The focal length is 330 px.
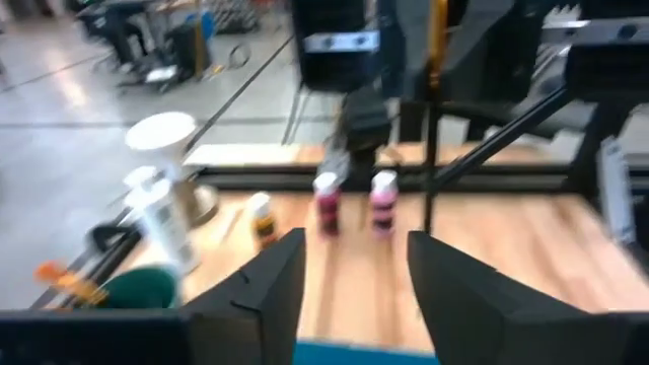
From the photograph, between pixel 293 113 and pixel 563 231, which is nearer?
pixel 563 231

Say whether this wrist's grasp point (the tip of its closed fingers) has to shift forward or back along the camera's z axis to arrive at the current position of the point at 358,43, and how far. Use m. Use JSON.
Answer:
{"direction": "forward", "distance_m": 0.078}

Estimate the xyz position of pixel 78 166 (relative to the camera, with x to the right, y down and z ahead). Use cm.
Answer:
(-191.0, -14.3, 249.3)

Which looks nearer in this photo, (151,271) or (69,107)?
(151,271)

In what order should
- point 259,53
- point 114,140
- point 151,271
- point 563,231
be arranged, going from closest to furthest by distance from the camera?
point 151,271, point 563,231, point 114,140, point 259,53

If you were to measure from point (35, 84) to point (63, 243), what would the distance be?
385.2cm

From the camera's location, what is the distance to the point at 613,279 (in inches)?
16.04

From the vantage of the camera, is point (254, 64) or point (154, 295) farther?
point (254, 64)

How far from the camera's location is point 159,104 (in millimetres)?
3412

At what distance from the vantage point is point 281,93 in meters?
3.417

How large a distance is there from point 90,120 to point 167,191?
11.768 feet

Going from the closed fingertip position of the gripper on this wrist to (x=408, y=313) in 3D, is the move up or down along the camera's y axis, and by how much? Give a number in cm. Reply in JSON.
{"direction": "down", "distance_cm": 13.6}

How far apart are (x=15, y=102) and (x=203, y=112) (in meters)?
2.527

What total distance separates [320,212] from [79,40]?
6.399 meters

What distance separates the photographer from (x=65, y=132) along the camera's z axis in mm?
3034

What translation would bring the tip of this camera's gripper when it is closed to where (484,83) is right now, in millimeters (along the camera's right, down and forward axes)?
(59, -64, 34)

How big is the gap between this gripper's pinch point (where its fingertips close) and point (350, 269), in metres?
0.361

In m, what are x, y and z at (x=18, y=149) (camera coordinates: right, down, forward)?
(-2.669, -0.310, 2.809)

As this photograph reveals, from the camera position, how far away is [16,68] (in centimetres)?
444.3

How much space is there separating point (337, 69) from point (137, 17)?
14.340 feet

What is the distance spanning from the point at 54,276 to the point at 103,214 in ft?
6.836

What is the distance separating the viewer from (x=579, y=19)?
0.151 meters

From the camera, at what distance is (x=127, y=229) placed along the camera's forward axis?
0.519 meters

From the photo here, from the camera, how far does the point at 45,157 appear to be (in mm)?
2655

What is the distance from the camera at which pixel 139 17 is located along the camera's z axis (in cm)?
360.9

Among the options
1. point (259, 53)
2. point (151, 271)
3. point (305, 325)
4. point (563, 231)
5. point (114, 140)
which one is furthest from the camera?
point (259, 53)

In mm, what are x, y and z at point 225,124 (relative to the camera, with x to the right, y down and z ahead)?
(-912, -548, 2936)
